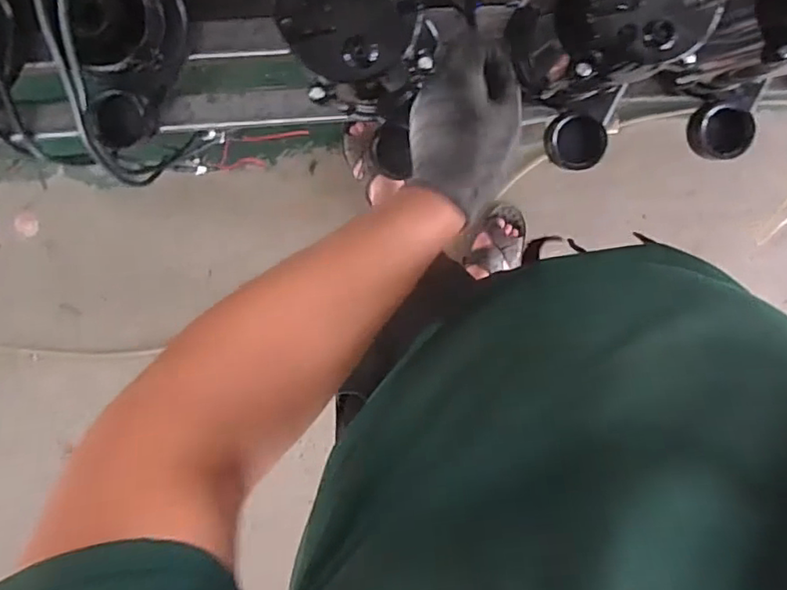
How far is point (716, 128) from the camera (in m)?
0.566
